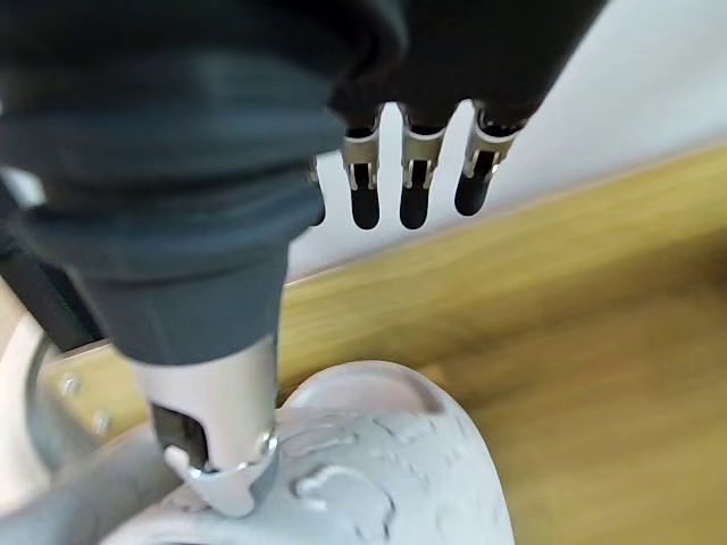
Depth order question: does point (201, 449) come after point (153, 56) going away from the camera?
Yes
Could you estimate how far point (63, 330) is from the camera?
It's about 15.8 cm away.
In this image, which is closer: point (55, 246) or point (533, 119)?
The nearer one is point (55, 246).
What's the camera's distance to point (431, 60)?
About 5.8 cm.
How far is it from point (533, 119) over to point (55, 246)?
I get 20.9 cm.
Is the camera more than 22 cm away from point (127, 508)?
No
